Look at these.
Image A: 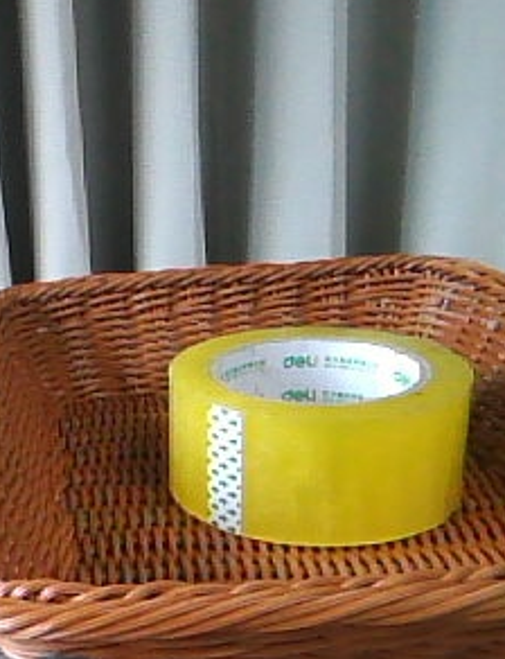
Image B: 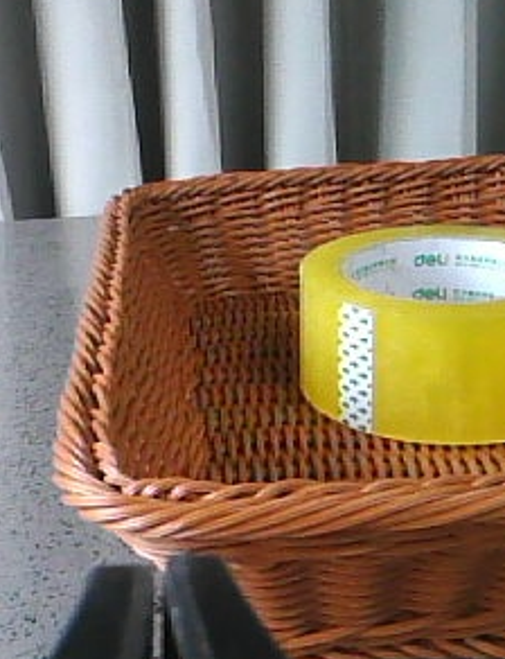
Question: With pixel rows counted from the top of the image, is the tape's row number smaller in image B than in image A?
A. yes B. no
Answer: A

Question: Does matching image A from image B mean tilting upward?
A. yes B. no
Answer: A

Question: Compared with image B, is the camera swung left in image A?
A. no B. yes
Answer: A

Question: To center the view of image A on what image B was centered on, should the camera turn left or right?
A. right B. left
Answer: B

